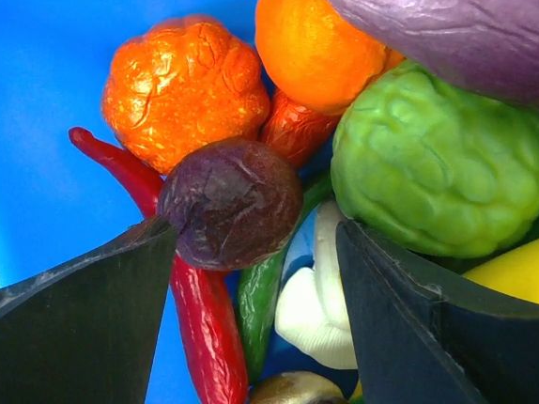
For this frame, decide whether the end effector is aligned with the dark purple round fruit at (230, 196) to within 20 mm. Yes
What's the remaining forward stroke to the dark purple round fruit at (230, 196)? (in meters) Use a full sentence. In the gripper's forward direction, the gap from the tips to the dark purple round fruit at (230, 196) measures 0.011 m.
